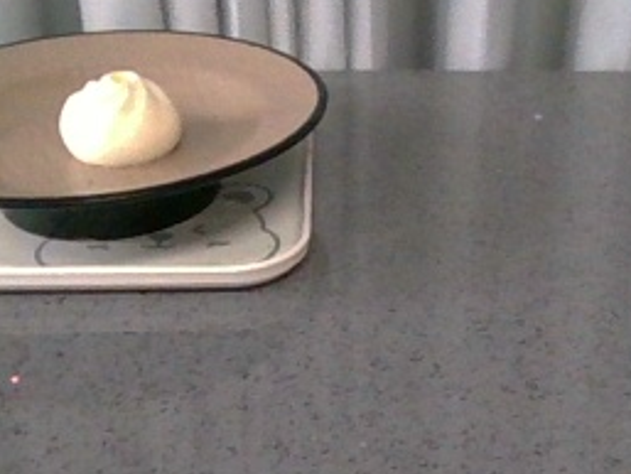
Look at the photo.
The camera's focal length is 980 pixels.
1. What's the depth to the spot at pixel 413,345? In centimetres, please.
Roughly 39.5 centimetres
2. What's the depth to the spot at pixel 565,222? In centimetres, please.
Roughly 49.1 centimetres
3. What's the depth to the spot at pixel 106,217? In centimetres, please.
Roughly 46.7 centimetres
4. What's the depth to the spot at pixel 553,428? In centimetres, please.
Roughly 34.7 centimetres
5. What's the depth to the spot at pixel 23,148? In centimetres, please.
Roughly 51.2 centimetres
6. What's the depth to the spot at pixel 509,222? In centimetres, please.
Roughly 49.2 centimetres
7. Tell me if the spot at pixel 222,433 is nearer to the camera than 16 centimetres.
No
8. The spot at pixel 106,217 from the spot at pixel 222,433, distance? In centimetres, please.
Roughly 15.8 centimetres
